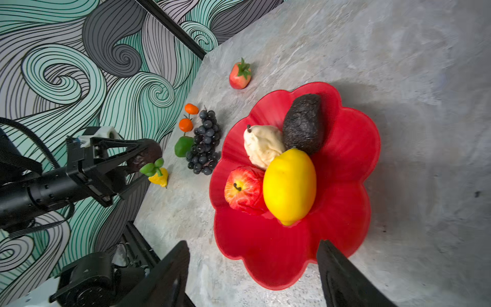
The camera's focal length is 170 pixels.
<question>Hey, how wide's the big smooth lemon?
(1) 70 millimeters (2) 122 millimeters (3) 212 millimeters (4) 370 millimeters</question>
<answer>(1) 70 millimeters</answer>
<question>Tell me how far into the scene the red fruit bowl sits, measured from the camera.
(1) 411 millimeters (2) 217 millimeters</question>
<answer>(2) 217 millimeters</answer>
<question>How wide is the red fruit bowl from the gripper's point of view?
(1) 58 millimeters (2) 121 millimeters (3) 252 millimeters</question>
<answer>(3) 252 millimeters</answer>
